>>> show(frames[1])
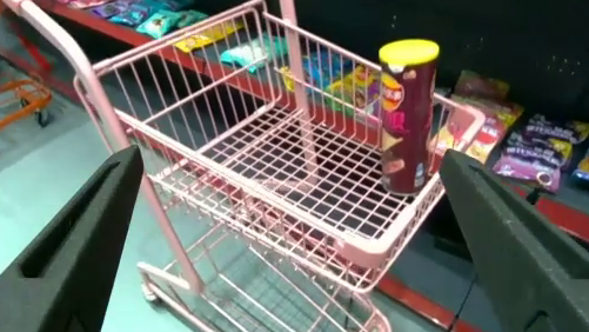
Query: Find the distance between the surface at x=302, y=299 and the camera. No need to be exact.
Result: 1031 mm.
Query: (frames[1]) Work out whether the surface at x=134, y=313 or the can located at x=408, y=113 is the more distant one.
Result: The surface at x=134, y=313.
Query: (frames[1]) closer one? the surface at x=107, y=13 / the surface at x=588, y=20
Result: The surface at x=588, y=20.
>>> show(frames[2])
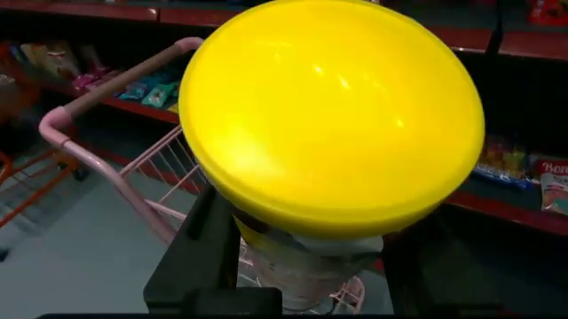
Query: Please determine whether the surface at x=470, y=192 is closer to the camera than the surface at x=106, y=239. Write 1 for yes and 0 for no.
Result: 1
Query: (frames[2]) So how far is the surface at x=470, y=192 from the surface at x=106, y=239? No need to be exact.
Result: 1488 mm.
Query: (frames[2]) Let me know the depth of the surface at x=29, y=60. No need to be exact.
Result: 1541 mm.
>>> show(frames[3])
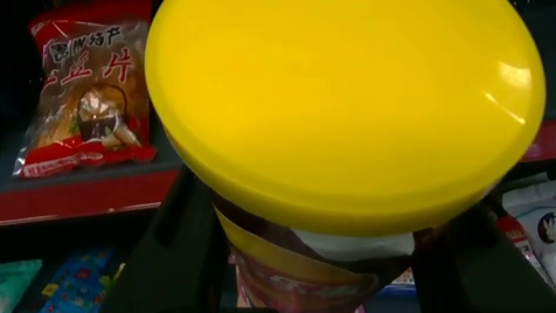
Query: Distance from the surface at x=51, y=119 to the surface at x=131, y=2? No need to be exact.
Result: 190 mm.
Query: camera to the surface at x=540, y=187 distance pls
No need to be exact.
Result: 731 mm.
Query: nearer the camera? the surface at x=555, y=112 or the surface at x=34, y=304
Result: The surface at x=555, y=112.
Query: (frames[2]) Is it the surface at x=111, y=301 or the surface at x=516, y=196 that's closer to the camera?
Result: The surface at x=516, y=196.
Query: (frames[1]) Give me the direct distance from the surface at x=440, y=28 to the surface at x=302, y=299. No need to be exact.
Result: 761 mm.
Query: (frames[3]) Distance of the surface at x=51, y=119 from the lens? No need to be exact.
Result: 448 mm.
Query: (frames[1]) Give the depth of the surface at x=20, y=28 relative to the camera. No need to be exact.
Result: 1941 mm.
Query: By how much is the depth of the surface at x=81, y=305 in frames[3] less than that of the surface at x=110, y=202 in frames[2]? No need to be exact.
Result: 742 mm.
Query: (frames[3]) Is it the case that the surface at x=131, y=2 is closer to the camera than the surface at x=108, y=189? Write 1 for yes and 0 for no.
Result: 0
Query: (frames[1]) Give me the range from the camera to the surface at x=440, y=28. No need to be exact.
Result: 932 mm.
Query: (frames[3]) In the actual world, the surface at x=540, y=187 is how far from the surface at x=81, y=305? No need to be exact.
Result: 924 mm.
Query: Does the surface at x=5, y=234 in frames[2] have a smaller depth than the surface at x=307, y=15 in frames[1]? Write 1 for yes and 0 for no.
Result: 0
